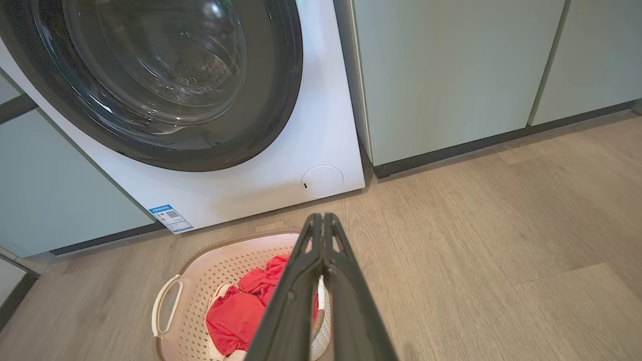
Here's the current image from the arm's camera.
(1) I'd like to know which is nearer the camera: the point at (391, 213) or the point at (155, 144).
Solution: point at (155, 144)
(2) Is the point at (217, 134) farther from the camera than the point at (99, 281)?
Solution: No.
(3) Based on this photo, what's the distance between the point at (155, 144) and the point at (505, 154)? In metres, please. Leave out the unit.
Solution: 0.915
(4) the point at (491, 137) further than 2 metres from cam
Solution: No.
